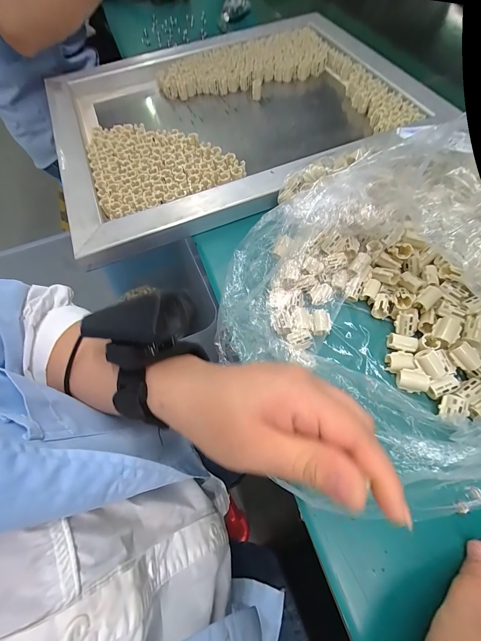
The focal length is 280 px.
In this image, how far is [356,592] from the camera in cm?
18.4

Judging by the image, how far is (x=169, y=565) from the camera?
0.210 meters

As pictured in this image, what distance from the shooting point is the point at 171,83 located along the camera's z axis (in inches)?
17.02

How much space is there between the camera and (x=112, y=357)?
178 millimetres

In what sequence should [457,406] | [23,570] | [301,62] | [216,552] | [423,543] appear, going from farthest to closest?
[301,62]
[216,552]
[457,406]
[423,543]
[23,570]

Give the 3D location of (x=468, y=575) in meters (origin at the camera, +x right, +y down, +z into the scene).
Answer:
(0.139, 0.156, 0.169)

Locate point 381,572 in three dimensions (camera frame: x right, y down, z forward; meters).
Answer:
(0.095, 0.170, 0.186)

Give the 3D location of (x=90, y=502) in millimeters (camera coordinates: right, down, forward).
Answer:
(-87, 106, 160)

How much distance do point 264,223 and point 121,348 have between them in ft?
0.572

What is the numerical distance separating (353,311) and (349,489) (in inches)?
7.38

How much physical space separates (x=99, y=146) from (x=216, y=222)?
21.0 centimetres

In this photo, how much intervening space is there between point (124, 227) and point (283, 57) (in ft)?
1.366

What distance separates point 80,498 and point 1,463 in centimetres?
4.5

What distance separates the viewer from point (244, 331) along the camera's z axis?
0.260 metres

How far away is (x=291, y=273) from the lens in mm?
259

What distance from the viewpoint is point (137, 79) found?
472mm

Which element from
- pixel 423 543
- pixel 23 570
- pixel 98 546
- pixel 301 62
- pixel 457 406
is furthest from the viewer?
pixel 301 62

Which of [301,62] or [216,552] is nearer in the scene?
[216,552]

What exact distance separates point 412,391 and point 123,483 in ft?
0.766

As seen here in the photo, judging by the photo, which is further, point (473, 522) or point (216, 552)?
point (216, 552)

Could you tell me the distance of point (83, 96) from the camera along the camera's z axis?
46.9 centimetres

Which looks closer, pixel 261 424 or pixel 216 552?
pixel 261 424

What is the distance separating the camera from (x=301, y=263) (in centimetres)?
25.9
